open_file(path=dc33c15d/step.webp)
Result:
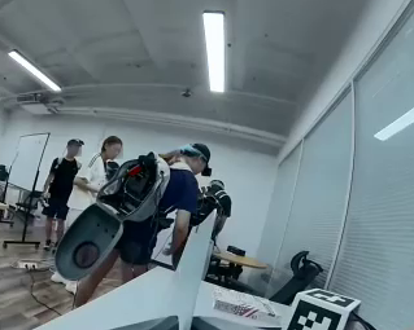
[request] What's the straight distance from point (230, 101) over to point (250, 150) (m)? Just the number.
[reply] 1.0
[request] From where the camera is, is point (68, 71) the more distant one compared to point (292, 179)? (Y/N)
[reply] Y
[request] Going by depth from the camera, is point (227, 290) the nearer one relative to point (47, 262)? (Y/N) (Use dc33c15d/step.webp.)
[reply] Y
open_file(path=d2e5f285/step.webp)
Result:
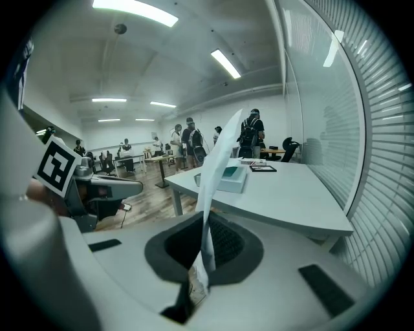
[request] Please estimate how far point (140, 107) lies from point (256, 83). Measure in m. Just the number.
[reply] 5.7
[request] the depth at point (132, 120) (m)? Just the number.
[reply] 5.0
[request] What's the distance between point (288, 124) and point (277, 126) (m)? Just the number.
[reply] 0.8
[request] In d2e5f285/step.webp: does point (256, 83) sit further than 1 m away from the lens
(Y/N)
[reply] Y
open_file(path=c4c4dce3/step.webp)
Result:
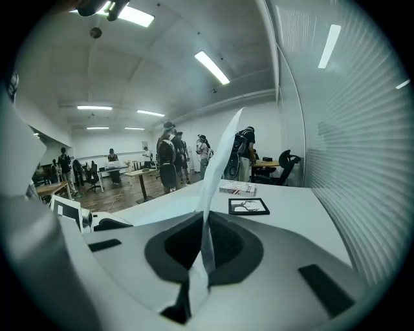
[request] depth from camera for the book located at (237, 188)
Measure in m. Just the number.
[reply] 0.7
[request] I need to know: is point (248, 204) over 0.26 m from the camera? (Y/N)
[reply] Y
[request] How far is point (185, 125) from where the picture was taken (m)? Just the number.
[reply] 4.9
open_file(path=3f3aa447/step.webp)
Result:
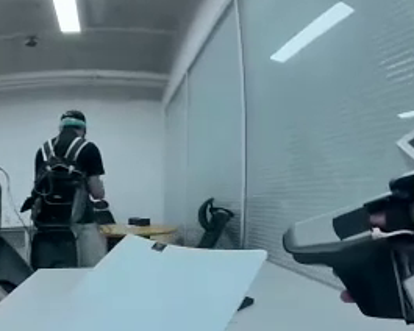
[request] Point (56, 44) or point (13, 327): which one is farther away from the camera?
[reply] point (56, 44)
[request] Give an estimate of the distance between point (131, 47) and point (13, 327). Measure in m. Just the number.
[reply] 3.8
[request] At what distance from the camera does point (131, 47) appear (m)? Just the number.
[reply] 3.4
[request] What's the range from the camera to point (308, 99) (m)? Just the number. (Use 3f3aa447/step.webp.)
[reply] 0.9
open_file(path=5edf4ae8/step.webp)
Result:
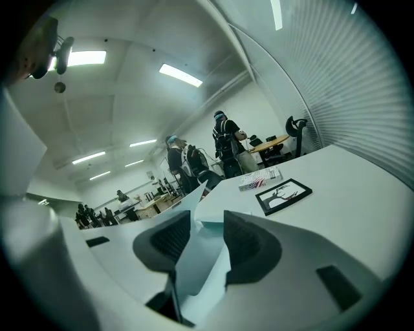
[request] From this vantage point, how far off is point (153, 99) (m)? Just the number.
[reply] 2.6
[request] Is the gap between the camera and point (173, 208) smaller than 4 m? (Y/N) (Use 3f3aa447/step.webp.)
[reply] Y
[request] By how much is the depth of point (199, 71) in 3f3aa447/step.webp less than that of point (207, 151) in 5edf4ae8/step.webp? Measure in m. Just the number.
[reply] 1.9
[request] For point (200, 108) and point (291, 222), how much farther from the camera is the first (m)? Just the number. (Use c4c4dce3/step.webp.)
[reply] 3.2
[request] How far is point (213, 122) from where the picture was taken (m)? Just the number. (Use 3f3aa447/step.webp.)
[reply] 1.8
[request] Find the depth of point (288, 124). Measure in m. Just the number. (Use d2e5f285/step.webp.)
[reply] 2.0
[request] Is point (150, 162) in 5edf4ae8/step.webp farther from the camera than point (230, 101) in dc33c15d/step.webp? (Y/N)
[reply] Y
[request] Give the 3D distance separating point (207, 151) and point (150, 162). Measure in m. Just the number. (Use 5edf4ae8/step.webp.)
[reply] 4.6
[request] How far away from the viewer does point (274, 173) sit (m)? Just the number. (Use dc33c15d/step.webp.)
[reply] 3.5
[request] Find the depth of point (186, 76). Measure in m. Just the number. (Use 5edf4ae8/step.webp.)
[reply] 1.7
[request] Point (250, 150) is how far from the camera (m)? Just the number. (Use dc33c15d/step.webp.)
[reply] 3.7
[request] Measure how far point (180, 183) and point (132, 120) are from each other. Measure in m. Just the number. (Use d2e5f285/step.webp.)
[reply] 6.9
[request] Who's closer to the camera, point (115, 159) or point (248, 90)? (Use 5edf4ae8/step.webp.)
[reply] point (248, 90)
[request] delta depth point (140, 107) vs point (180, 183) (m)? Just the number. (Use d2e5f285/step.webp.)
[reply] 3.8
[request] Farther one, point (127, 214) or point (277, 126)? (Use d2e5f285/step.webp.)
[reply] point (277, 126)
